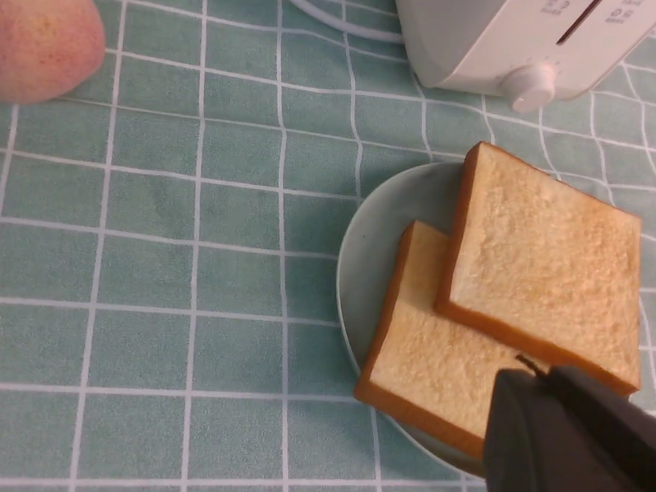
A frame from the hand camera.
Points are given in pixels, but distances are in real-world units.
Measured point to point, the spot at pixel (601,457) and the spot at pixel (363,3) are 415mm apart.
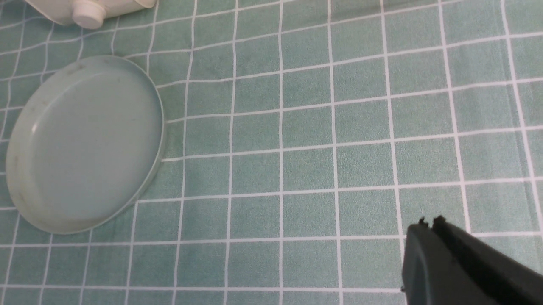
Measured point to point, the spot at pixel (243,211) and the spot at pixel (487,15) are 269mm apart.
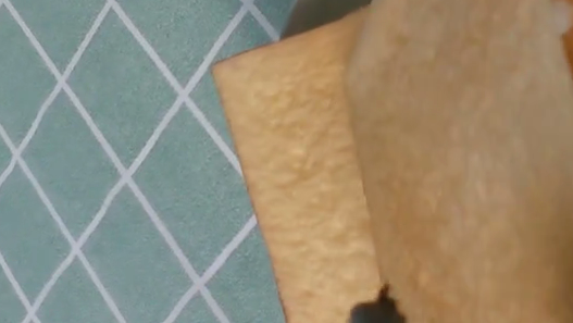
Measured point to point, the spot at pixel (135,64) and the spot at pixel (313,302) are 154mm apart.
